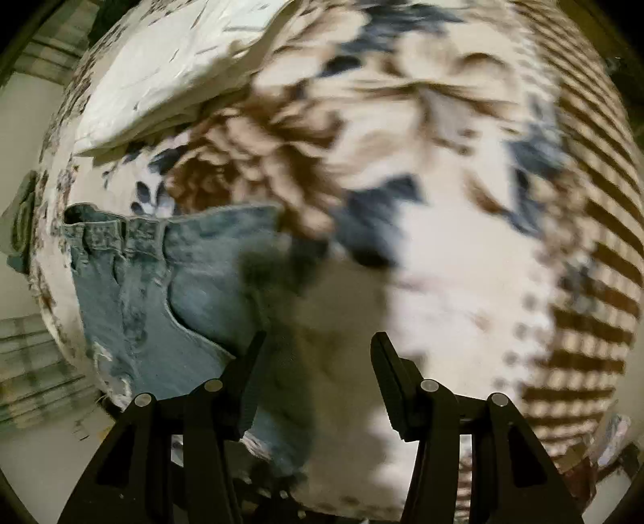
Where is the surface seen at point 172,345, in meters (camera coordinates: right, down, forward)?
(-0.137, 0.070, 0.193)

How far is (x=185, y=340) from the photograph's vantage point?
18.1cm

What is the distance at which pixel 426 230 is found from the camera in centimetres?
13.8

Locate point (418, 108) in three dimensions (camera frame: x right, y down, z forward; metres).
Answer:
(0.066, -0.108, 0.130)

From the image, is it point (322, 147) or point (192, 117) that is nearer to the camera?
point (322, 147)

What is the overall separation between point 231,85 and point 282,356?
226mm

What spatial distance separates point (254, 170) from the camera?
162mm

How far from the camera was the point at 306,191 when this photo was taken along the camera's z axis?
15.4 cm

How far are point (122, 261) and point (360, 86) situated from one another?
284mm

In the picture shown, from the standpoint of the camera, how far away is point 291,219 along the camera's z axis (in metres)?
0.157

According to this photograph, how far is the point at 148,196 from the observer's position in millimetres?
200

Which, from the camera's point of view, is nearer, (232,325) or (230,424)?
(230,424)

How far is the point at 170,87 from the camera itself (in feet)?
0.502

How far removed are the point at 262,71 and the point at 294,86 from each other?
0.041m

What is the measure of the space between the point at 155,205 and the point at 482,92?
0.973 feet

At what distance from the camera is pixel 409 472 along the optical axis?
0.543 feet
